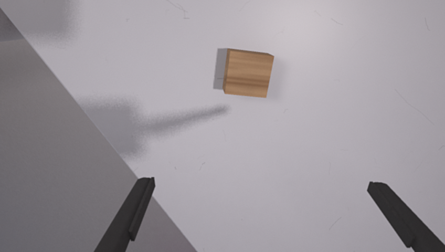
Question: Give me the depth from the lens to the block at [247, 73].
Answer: 20.4cm

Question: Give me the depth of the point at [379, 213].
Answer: 30.0cm

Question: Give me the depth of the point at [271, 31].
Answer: 21.2cm

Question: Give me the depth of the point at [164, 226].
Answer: 121.5cm

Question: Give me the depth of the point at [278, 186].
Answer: 27.2cm

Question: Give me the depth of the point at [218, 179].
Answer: 26.1cm

